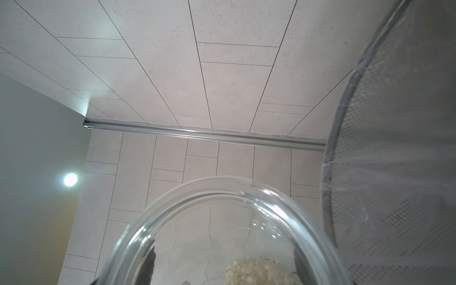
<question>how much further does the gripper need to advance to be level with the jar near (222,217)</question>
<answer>I'd say 12mm.</answer>
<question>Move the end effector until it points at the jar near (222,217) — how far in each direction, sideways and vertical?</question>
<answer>Translate 0mm to the right and 6mm up.</answer>
